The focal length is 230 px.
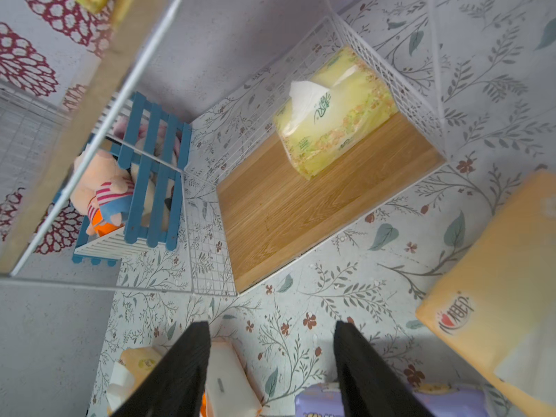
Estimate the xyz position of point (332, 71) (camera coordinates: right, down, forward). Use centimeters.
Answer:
(6.2, -14.6, 26.6)

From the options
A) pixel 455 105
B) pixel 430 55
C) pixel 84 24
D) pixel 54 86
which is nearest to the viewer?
pixel 455 105

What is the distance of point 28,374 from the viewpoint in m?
0.515

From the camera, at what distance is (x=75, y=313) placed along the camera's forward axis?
0.601 meters

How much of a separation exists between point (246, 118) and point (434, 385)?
0.450m

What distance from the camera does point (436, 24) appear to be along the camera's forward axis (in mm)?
283

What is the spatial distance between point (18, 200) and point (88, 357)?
0.410 metres

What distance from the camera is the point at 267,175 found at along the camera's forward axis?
368 mm

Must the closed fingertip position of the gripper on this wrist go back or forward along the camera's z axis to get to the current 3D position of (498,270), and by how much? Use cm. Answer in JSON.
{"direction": "forward", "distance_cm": 5.9}

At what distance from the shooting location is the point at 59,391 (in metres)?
0.550

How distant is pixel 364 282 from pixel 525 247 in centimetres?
13.1

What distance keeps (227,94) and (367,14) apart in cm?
34.3

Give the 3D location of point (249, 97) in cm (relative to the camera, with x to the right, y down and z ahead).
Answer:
(-6.0, -21.7, 48.1)

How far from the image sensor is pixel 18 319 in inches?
20.36

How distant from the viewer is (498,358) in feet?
0.480

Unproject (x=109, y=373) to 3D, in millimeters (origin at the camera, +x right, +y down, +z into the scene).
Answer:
(-369, 337, 503)

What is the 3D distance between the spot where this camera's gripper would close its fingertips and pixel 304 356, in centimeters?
20.8

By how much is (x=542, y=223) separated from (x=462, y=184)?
0.085 m

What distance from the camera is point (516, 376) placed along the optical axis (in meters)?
0.139

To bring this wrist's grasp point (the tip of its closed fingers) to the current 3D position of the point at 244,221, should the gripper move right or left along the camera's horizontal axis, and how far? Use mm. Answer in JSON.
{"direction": "left", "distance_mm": 51}

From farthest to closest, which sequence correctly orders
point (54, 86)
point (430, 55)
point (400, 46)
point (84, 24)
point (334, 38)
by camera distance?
1. point (54, 86)
2. point (84, 24)
3. point (334, 38)
4. point (400, 46)
5. point (430, 55)

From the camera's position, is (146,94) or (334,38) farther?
(146,94)

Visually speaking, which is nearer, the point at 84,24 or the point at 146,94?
the point at 84,24

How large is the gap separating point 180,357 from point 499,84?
0.329 m

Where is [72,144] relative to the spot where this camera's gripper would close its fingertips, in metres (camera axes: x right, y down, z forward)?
(-0.104, -0.080, 0.020)

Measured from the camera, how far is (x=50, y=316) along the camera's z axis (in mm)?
561

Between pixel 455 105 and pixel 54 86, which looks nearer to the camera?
pixel 455 105
